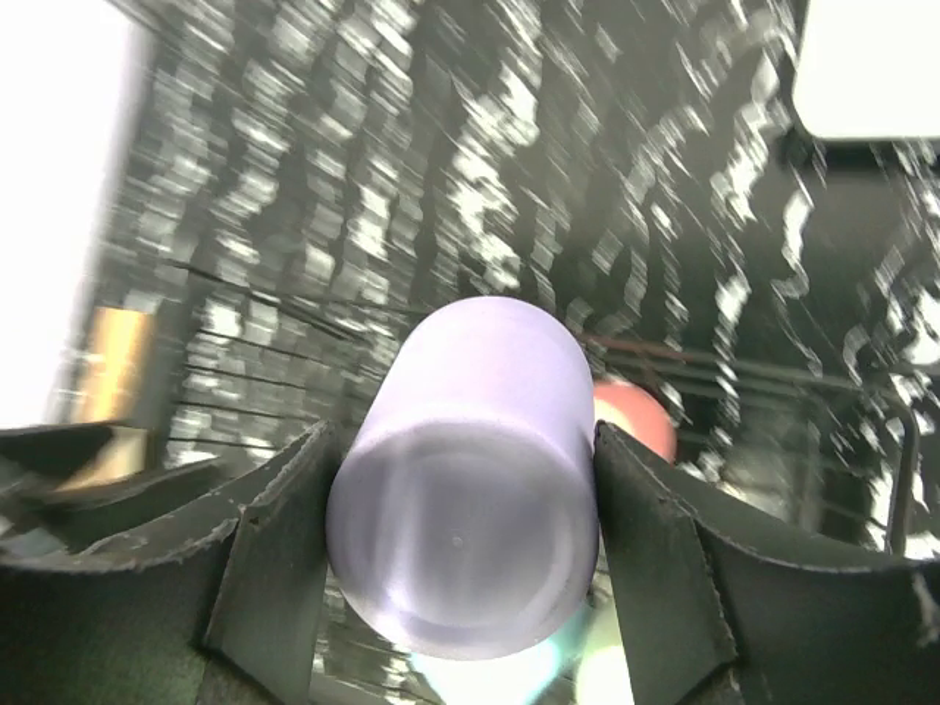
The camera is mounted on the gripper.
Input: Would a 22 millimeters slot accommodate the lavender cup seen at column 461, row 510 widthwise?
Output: Nope.
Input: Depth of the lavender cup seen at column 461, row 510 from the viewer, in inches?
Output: It's roughly 4.8 inches from the lens.
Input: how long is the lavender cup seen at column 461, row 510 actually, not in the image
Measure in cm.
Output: Probably 10.2 centimeters.
